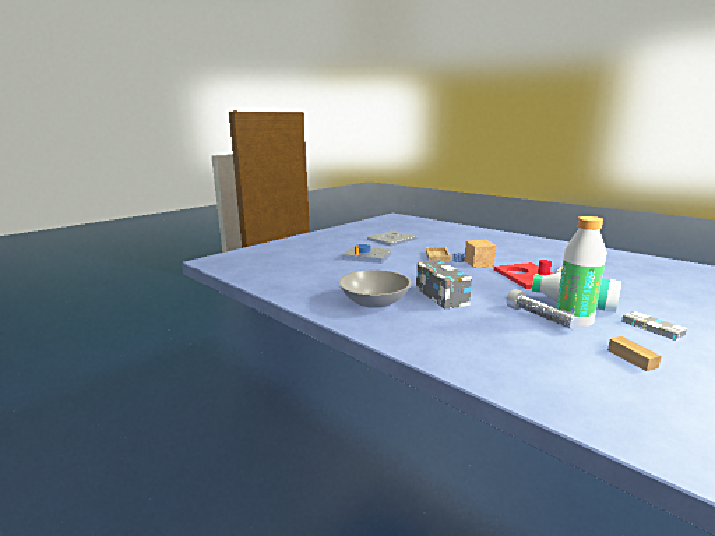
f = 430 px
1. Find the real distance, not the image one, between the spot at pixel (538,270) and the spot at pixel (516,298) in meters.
0.158 meters
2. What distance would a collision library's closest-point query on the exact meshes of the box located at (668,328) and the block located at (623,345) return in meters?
0.082 meters
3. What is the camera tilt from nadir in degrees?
71°
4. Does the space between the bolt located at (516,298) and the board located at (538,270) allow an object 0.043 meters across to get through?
yes
